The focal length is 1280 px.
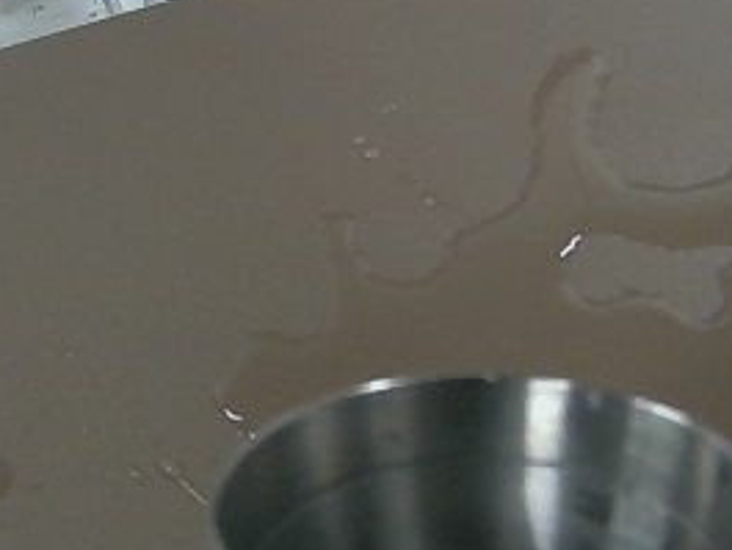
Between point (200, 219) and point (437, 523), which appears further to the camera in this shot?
point (200, 219)

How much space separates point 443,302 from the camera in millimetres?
302

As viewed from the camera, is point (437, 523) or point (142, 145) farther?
point (142, 145)

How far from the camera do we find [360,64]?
393 millimetres

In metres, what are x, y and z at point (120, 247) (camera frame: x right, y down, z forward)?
(-0.066, -0.008, 0.346)

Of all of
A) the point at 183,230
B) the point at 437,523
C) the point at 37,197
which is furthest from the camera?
the point at 37,197

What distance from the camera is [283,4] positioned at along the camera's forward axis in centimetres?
43.4

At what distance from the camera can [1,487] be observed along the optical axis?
0.937ft

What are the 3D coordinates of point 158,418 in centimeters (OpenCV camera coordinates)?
(-4.7, 3.2, 29.2)

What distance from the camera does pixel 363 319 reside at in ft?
0.996

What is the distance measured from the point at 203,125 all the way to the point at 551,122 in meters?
0.105

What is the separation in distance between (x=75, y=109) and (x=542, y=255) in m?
0.173

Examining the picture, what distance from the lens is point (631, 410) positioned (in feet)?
0.697

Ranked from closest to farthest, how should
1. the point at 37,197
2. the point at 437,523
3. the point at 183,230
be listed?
the point at 437,523 → the point at 183,230 → the point at 37,197

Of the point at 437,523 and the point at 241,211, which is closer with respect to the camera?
the point at 437,523

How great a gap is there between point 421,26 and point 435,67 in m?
0.027

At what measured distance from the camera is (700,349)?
0.900ft

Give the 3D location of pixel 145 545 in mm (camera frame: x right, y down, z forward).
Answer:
(-45, 55, 264)

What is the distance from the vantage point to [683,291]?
0.289 m

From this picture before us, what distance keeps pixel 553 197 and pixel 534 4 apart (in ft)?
0.331

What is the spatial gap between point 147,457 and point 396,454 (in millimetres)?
89

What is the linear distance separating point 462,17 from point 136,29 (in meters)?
0.116

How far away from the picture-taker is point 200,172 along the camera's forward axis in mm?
365
